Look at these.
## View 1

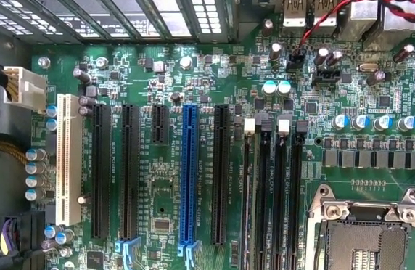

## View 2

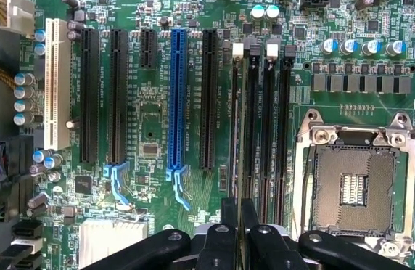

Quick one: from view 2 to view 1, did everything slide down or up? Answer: Down
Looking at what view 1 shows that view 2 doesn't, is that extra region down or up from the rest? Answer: Up
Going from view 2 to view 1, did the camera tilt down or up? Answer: Up
